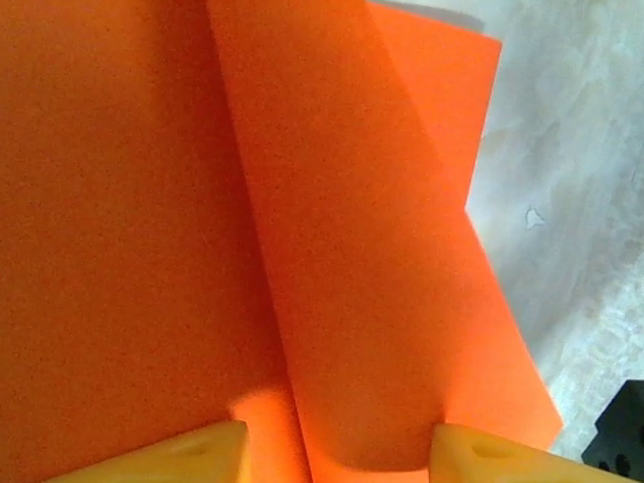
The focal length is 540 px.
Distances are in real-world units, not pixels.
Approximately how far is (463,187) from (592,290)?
0.530 feet

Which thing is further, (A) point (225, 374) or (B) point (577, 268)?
(B) point (577, 268)

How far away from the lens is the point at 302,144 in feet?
0.242

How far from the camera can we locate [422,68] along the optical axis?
102 millimetres

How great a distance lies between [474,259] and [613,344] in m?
0.291

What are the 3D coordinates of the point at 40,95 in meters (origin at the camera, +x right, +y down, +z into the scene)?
(-0.030, -0.016, 0.058)

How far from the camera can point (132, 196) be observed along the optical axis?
2.72 inches

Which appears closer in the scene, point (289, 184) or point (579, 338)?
point (289, 184)

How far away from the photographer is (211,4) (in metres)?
0.068

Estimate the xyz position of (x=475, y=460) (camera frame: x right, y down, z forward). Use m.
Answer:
(0.022, 0.031, 0.075)

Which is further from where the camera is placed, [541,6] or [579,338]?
[579,338]

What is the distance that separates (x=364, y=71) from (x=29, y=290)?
5.0cm

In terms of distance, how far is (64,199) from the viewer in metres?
0.063

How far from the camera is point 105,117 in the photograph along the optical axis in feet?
0.209

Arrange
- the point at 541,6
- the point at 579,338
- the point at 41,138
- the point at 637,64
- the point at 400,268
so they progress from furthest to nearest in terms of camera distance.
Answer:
the point at 579,338 > the point at 637,64 > the point at 541,6 > the point at 400,268 > the point at 41,138

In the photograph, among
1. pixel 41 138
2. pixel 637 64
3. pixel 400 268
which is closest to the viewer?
pixel 41 138

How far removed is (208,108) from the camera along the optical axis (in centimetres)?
7.4

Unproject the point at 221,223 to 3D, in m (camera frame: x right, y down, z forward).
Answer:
(-0.015, -0.003, 0.080)

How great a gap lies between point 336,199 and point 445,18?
5.4 cm

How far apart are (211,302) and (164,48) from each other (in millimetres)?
36

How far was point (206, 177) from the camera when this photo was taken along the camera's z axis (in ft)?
0.250

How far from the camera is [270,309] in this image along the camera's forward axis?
90mm

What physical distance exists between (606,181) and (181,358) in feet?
0.658
